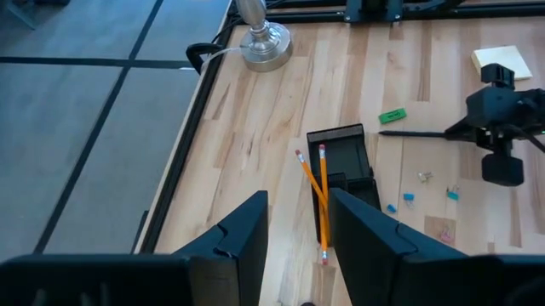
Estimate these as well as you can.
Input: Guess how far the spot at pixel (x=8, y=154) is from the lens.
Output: The depth is 2.02 m.
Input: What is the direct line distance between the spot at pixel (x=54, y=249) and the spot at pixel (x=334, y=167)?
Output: I get 1.86 m.
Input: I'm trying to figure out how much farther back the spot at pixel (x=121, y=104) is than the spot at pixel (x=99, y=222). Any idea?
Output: 0.33 m farther.
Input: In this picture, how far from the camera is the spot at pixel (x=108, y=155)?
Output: I'd say 1.80 m.
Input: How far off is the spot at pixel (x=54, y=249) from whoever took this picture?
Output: Somewhere near 1.62 m.
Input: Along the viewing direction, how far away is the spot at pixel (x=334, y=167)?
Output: It's about 0.53 m away.
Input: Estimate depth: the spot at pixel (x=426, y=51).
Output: Approximately 0.58 m.
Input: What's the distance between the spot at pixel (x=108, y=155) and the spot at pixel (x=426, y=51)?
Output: About 1.88 m apart.
